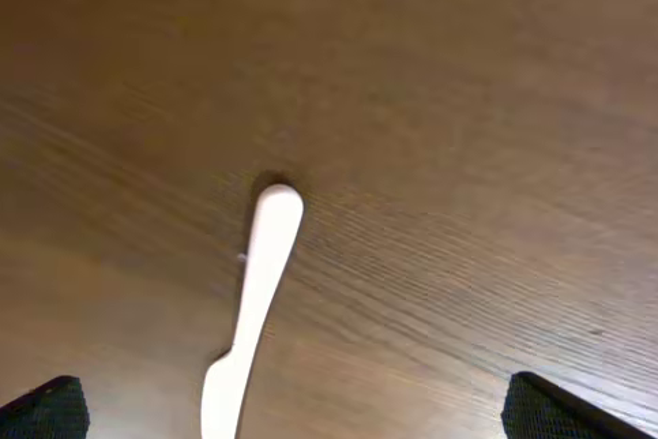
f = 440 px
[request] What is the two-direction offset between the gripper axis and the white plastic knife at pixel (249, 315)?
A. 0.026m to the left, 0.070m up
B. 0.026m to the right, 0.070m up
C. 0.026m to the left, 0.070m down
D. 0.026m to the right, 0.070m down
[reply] C
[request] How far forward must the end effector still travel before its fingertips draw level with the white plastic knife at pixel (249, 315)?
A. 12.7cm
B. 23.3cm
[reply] A
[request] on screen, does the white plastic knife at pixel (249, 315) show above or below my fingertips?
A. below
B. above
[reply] B
